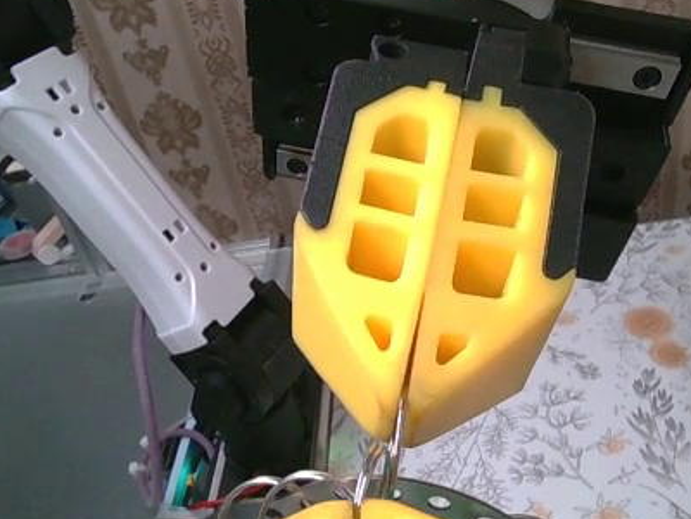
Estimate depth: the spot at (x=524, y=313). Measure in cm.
11.5 centimeters from the camera.
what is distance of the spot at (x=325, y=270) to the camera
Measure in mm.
118 millimeters.
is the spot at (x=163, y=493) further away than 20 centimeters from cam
Yes
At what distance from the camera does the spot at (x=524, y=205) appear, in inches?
Depth: 4.9 inches.
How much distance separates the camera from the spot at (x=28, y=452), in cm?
58.7 centimeters, roughly.
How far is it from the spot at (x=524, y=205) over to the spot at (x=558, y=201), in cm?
Best guess: 0.6 centimeters.
